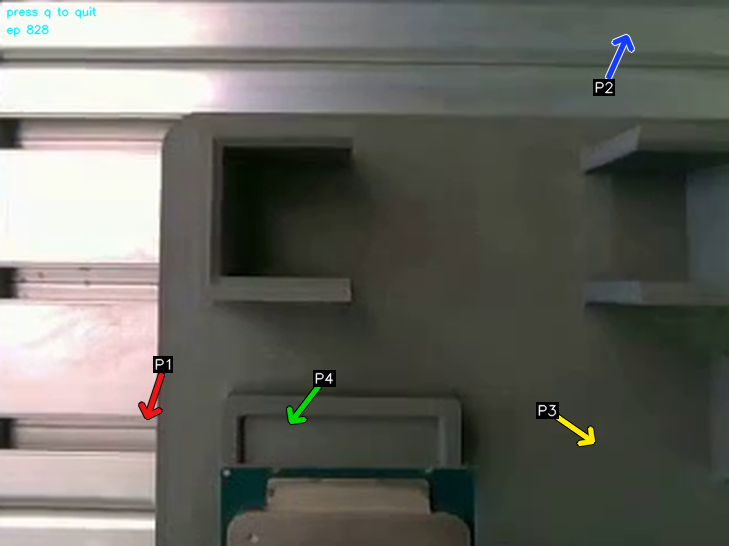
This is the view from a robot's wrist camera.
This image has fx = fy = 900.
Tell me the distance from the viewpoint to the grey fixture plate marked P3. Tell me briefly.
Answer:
It's about 23 centimetres away.
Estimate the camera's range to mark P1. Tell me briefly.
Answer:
I'd estimate 23 centimetres.
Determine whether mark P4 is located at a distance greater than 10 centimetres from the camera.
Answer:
yes
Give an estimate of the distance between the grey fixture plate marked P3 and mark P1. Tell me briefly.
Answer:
The distance is about 11 centimetres.
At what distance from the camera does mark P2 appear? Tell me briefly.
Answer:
It's 24 centimetres away.
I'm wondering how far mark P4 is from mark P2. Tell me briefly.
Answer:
13 centimetres
